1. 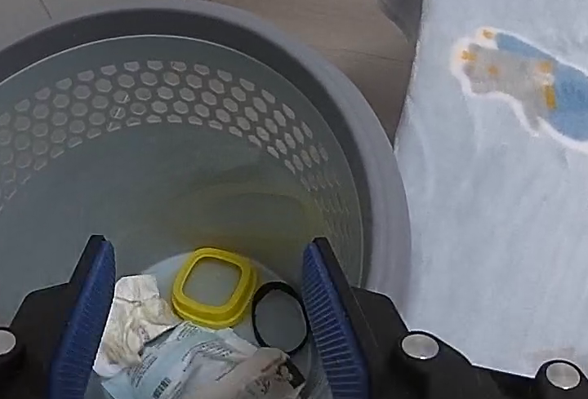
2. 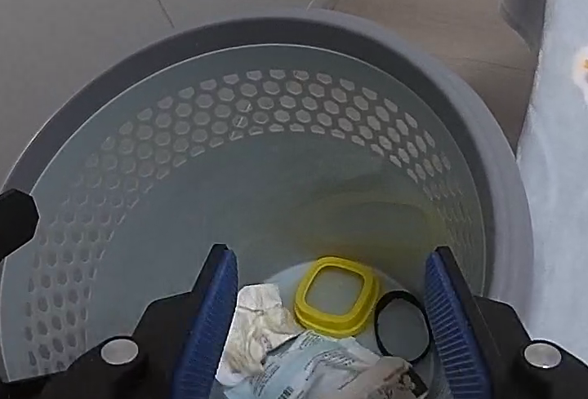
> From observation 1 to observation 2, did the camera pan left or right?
left
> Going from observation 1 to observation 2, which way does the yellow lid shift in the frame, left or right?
right
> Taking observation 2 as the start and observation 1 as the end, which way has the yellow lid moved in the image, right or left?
left
